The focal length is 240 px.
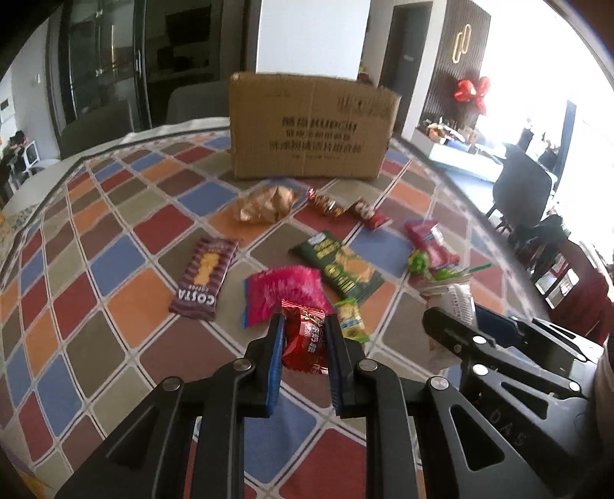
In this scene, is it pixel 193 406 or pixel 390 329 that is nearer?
pixel 193 406

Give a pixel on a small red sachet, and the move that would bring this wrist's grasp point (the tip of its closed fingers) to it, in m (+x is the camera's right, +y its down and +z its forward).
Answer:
[305,340], offset (0.001, 0.003, -0.023)

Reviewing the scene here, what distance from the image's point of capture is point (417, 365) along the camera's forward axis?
175 millimetres

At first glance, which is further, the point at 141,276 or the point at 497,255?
the point at 497,255

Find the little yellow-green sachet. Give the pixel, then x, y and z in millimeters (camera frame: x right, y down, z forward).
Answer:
(351,321), at (38, 48, 183)

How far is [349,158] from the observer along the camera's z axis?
12.70 inches

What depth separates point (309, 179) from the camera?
0.34 meters

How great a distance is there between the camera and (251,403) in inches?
2.50

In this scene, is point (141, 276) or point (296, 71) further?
point (296, 71)

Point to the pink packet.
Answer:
(282, 294)

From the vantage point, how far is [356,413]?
6.6 cm

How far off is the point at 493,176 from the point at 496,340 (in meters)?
3.30

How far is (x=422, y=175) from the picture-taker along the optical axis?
41.7 centimetres

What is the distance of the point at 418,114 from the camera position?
1.99 meters

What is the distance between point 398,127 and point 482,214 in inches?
112.10

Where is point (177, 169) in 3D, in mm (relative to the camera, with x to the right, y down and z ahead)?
(-218, -157, 344)

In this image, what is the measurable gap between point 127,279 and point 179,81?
335.1cm

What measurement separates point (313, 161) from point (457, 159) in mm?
2479

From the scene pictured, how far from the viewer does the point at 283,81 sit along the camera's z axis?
22.2 cm

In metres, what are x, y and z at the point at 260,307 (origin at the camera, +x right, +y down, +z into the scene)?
(-0.033, 0.035, 0.177)
